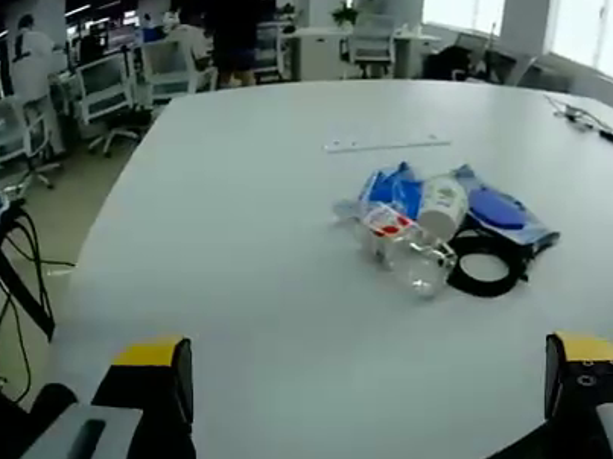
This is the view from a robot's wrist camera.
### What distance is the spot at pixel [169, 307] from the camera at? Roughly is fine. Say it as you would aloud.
Three hundred forty-seven millimetres.

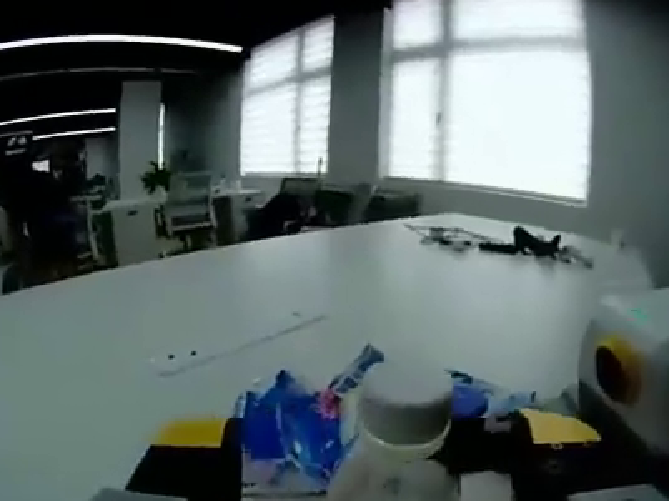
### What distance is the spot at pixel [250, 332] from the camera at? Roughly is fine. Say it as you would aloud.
Five hundred twenty-two millimetres.

